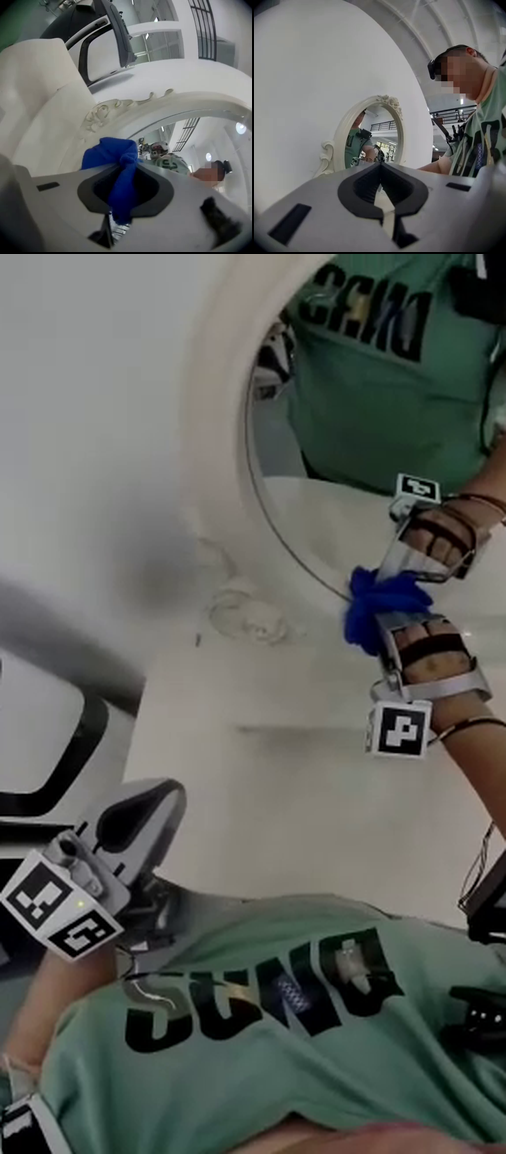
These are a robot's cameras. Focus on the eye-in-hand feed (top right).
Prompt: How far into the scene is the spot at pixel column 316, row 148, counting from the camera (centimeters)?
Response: 24.2 centimeters.

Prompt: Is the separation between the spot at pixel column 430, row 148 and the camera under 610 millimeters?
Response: No.

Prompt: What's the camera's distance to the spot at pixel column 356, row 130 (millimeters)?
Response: 391 millimeters.

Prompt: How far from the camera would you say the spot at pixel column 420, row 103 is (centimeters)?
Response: 116.7 centimeters.

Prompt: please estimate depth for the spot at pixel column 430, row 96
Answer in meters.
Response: 4.502 meters.

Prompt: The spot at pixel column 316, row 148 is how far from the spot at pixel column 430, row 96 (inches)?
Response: 242.5 inches.

